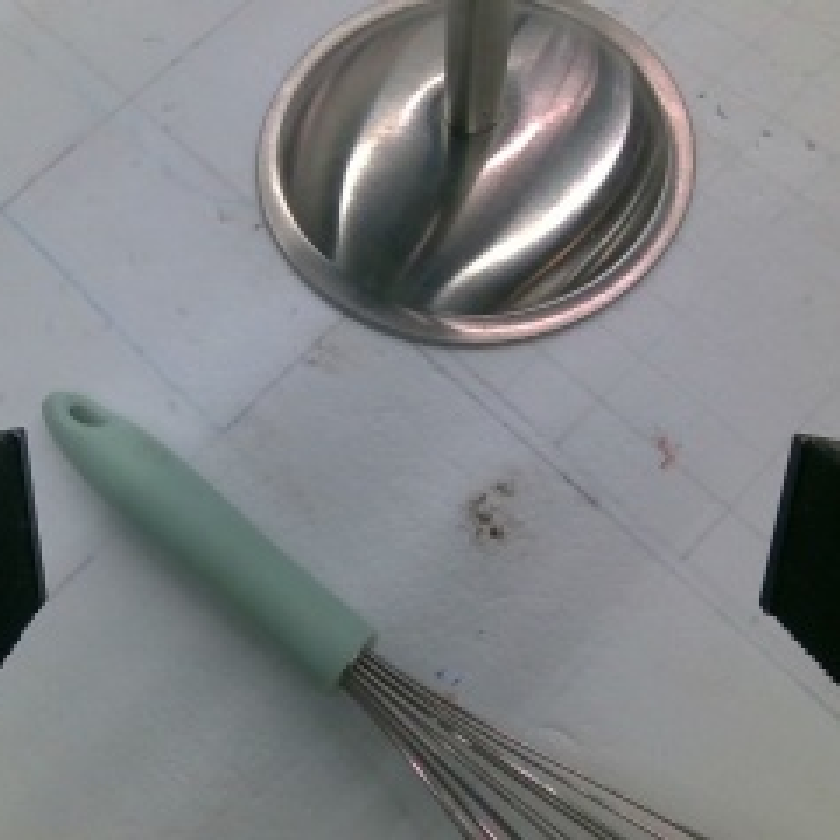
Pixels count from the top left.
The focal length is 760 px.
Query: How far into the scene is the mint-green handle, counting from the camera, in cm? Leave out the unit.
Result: 21.9
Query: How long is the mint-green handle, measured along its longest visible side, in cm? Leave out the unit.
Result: 12.3
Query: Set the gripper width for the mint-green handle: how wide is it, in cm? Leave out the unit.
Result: 2.1
